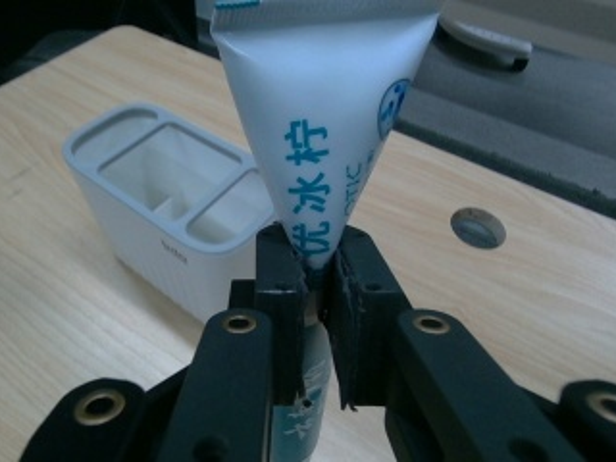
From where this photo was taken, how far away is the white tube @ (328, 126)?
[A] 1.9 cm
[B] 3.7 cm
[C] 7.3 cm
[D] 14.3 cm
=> [C] 7.3 cm
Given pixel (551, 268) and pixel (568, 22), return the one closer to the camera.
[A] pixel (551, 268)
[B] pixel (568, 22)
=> [A] pixel (551, 268)
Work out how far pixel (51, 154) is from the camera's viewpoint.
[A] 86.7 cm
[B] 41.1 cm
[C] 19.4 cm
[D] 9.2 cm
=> [B] 41.1 cm
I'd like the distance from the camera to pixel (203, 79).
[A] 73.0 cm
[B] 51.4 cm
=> [B] 51.4 cm
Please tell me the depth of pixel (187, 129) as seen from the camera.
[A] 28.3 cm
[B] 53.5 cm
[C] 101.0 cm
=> [A] 28.3 cm
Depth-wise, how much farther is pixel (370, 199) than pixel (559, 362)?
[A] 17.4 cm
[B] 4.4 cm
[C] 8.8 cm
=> [C] 8.8 cm
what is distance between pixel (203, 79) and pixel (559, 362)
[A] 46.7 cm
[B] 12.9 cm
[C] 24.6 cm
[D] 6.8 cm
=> [A] 46.7 cm
